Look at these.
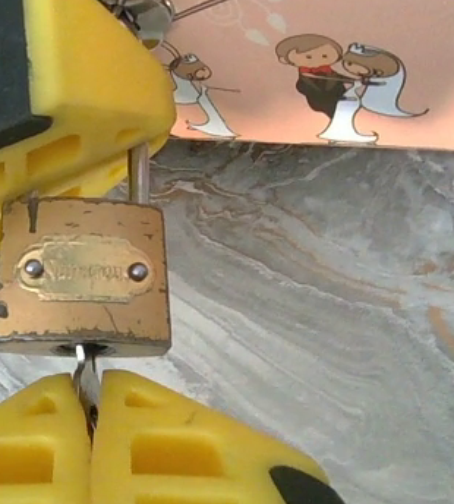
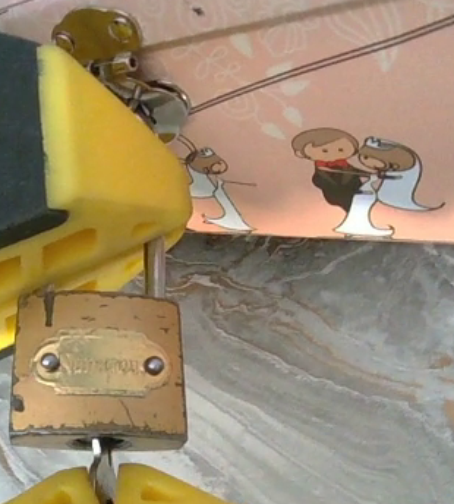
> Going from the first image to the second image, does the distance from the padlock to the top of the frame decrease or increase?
increase
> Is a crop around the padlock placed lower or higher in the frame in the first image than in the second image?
higher
